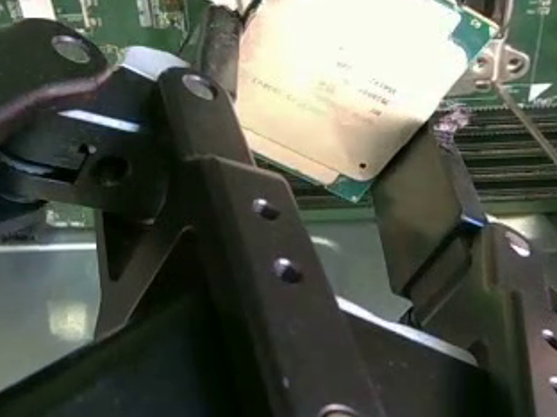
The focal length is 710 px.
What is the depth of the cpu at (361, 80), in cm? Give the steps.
True size: about 4.3 cm
Edge pixels: (248, 16), (429, 118)
Size in the image = sqrt((429 - 248)^2 + (118 - 16)^2) = 208 px
Depth = focal length * true size / size in the image = 710 * 4.3 / 208 = 14.7 cm
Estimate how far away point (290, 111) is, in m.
0.148
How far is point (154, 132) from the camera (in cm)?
10.6
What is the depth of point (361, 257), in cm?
24.9
